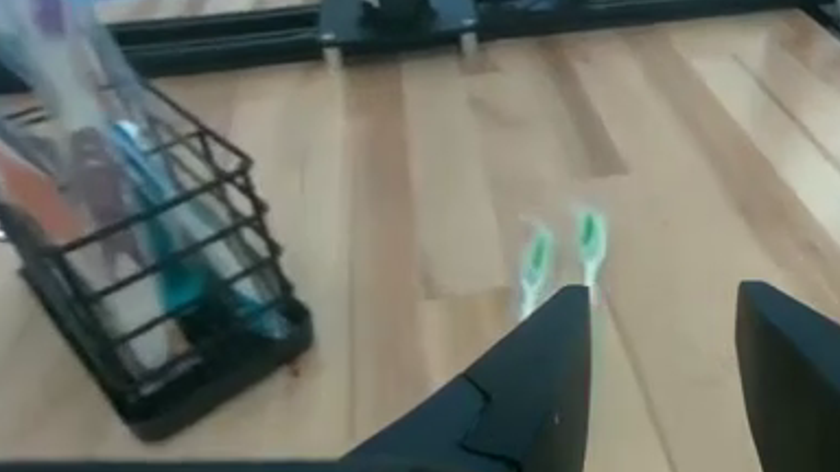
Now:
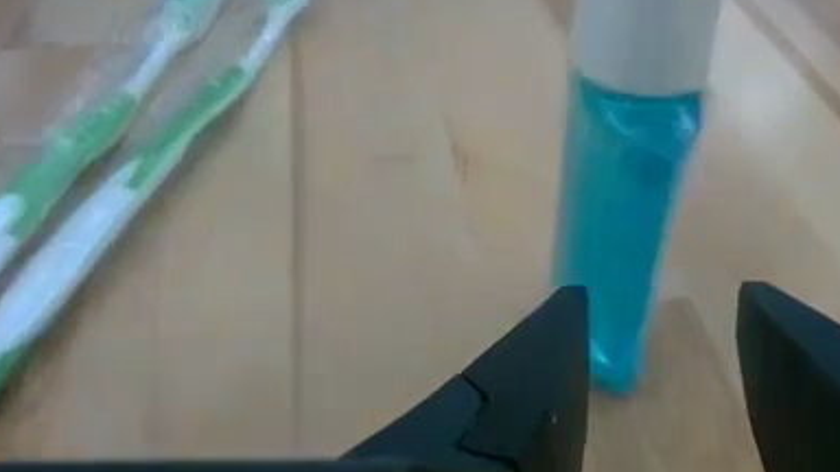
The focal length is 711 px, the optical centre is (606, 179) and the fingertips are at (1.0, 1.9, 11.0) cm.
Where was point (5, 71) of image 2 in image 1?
[436, 317]
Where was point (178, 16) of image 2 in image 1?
[536, 276]
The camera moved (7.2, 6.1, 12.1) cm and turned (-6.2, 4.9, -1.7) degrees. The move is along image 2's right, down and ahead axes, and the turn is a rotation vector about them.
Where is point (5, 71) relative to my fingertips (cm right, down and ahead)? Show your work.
In image 1: (436, 317)
Lens distortion: small
Corrected for the turn = (436, 317) rotated by (6.2, -4.9, 1.7) degrees = (370, 235)
Parallax in x = 370 − 5 = 365 px
Pixels from centre = 370 − 606 = -236 px
Depth = (focal length × move right − pixels from centre × move ahead) ÷ parallax = (711 × 7.2 − (-236) × 12.1) ÷ 365 = (5119.2 − (-2855.6)) ÷ 365 = 7974.8 ÷ 365 = 21.8 cm
Right of the camera ≈ -18.7 cm
Down from the camera ≈ -3.4 cm
From the fingertips = (right, down, depth) − fingertips = (-18.7, -3.4, 21.8) − (1.0, 1.9, 11.0) = (-19.7, -5.3, 10.8) cm
Between the fingers? no
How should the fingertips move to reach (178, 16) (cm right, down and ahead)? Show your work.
In image 1: (536, 276)
Lens distortion: small
Corrected for the turn = (536, 276) rotated by (6.2, -4.9, 1.7) degrees = (473, 196)
Parallax in x = 473 − 178 = 295 px
Pixels from centre = 473 − 606 = -133 px
Depth = (focal length × move right − pixels from centre × move ahead) ÷ parallax = (711 × 7.2 − (-133) × 12.1) ÷ 295 = (5119.2 − (-1609.3)) ÷ 295 = 6728.5 ÷ 295 = 22.8 cm
Right of the camera ≈ -13.9 cm
Down from the camera ≈ -5.3 cm
From the fingertips = (right, down, depth) − fingertips = (-13.9, -5.3, 22.8) − (1.0, 1.9, 11.0) = (-14.9, -7.2, 11.8) cm
Between the fingers? no
